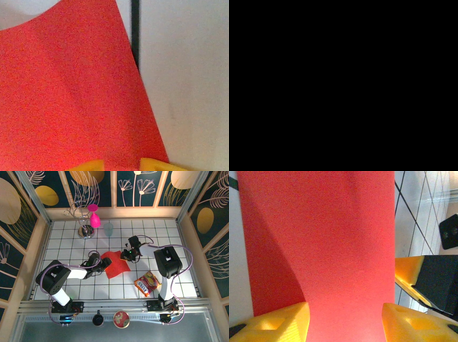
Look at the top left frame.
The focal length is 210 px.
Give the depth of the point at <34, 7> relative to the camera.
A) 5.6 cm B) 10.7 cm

B

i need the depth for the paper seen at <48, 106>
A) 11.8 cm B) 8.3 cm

A

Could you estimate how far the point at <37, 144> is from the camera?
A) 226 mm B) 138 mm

B

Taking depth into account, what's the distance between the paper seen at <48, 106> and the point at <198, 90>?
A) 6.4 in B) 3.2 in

B

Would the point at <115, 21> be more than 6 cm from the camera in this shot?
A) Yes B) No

A

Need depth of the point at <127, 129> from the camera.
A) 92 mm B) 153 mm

A

